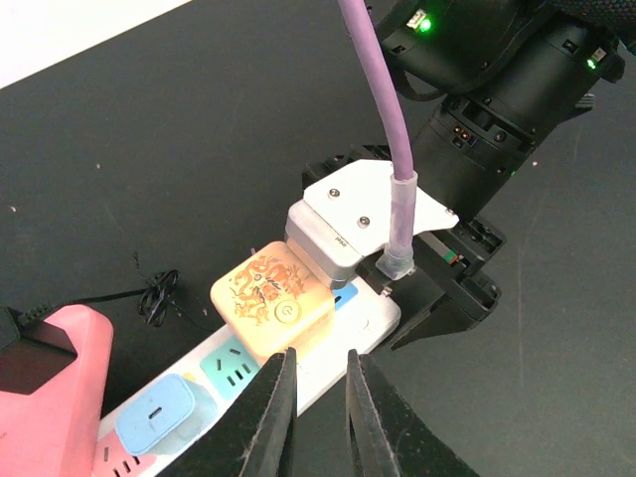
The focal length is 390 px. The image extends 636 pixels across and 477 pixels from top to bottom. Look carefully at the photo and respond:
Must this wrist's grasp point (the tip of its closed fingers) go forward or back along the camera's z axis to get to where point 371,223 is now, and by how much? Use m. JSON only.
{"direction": "forward", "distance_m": 0.082}

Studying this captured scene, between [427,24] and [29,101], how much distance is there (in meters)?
0.492

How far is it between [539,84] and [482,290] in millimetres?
107

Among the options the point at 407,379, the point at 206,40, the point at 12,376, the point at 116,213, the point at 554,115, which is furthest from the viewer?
the point at 206,40

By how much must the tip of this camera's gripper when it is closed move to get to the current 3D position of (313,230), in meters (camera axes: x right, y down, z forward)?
(-0.003, -0.038, 0.081)

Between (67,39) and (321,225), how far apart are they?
49.8 cm

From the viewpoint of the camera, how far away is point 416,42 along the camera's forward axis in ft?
0.505

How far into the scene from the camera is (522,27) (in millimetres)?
156

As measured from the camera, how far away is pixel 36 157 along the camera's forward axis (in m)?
0.406

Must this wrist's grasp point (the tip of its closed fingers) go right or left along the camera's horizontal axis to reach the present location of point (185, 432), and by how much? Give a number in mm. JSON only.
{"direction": "left", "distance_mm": 77}

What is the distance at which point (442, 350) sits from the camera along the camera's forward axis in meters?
0.291

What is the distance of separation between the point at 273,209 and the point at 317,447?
199 millimetres

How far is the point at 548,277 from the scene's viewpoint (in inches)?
12.41

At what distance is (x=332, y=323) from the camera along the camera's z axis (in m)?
0.251

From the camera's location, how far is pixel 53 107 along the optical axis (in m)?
0.443

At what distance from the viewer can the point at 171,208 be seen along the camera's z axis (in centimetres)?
36.5

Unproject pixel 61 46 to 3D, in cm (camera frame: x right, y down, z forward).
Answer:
(-32.0, -24.2, 47.8)

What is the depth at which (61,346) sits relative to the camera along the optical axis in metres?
0.226

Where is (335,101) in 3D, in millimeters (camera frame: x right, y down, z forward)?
(18, -153, 425)

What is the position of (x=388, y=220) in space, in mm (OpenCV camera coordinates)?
(32, -10, 180)

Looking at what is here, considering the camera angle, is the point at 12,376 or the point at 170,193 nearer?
the point at 12,376

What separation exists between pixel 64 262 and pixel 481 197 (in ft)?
1.128

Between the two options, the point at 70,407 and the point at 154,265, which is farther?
the point at 154,265

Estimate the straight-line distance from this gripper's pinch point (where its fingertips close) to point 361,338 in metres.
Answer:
0.179

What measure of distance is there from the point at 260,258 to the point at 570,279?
0.253m

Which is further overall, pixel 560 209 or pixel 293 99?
pixel 293 99

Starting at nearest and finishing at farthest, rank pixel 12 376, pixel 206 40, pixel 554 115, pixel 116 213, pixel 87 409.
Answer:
pixel 554 115 → pixel 12 376 → pixel 87 409 → pixel 116 213 → pixel 206 40
